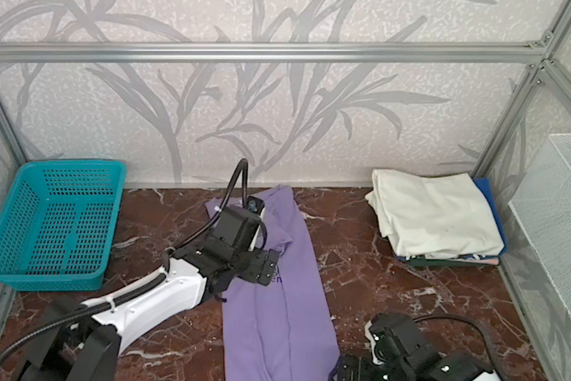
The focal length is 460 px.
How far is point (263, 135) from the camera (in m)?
1.165
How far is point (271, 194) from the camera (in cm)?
121.7
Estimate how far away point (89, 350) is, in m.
0.477
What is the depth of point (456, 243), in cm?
101.0
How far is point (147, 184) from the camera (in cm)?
127.9
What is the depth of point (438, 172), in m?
1.261
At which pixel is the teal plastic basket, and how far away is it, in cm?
(57, 230), 114.3 cm
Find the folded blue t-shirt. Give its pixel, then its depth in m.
(485, 184), 1.203 m
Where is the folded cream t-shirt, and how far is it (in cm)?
(446, 215), 106.1 cm
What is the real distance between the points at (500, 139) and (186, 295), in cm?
94.1
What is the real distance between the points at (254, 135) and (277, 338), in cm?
51.3
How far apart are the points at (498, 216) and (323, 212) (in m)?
0.402
